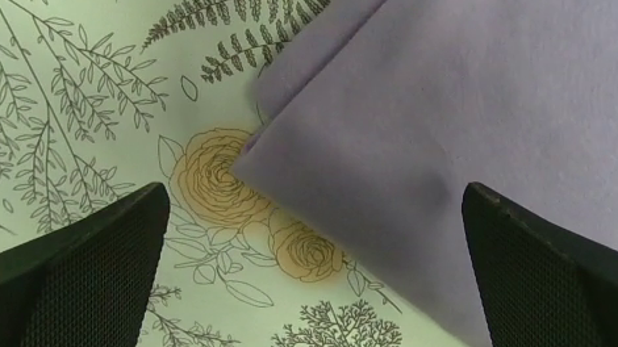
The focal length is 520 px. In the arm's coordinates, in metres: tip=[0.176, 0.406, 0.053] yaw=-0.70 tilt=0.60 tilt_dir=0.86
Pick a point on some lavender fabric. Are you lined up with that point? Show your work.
Lavender fabric: pixel (535, 45)
Spot straight below the gripper: (314, 171)
Error right in the picture ~ 0.064 m
Error up in the picture ~ 0.042 m
Picture right, in the arm's axes = (cos(yaw), sin(yaw)) = (cos(-0.70), sin(-0.70)) = (0.765, -0.644)
Picture up, in the arm's axes = (-sin(yaw), cos(yaw)) = (0.644, 0.765)
Move = error right * picture right + error up * picture up = 0.064 * (0.765, -0.644) + 0.042 * (0.644, 0.765) = (0.076, -0.009) m
Goal = tip + move = (0.176, 0.406) + (0.076, -0.009) = (0.252, 0.397) m
Distance to move = sqrt(0.076**2 + (-0.009)**2) = 0.077 m
Lined up (within 0.02 m)? 0.077 >= 0.02, so no
